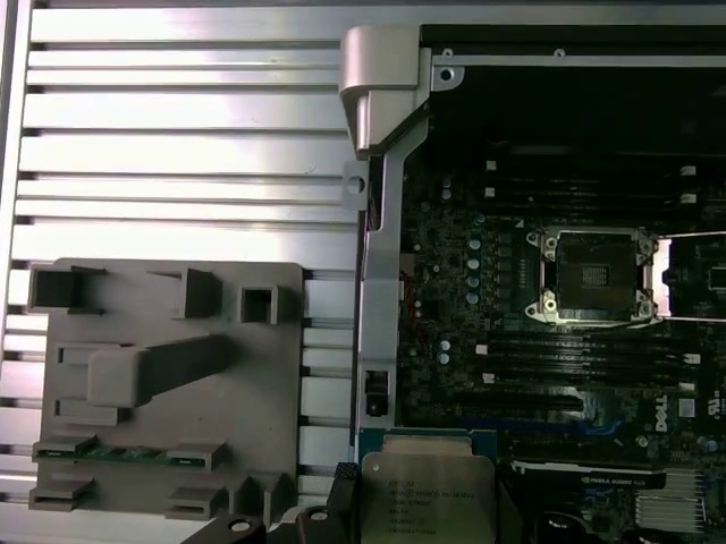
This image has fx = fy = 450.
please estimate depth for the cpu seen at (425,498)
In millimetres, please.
131
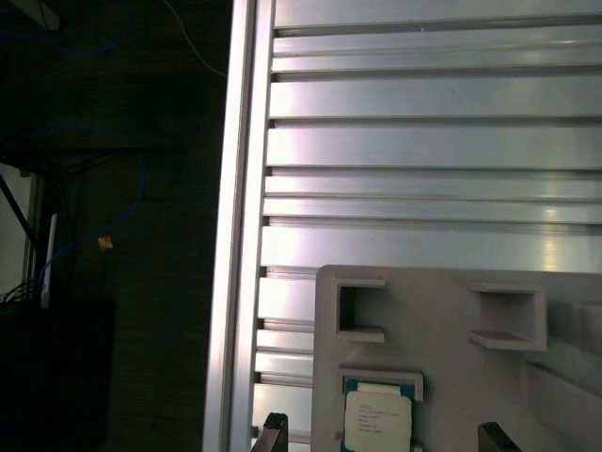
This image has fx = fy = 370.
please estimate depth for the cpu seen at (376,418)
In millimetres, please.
246
